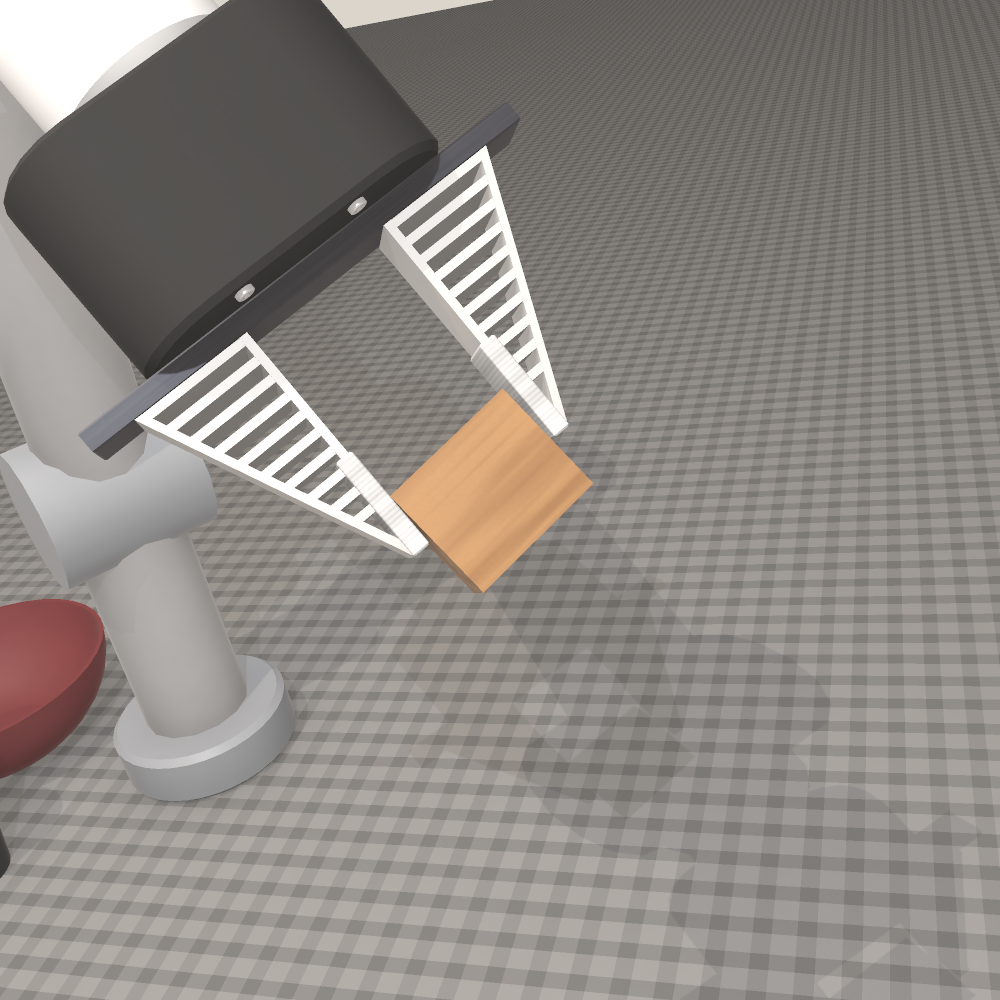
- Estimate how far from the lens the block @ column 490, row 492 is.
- Roughly 293 millimeters
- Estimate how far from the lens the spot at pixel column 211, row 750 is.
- Roughly 739 millimeters
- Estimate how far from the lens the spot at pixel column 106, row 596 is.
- Roughly 708 millimeters
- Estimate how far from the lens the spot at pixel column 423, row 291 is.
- Roughly 306 millimeters
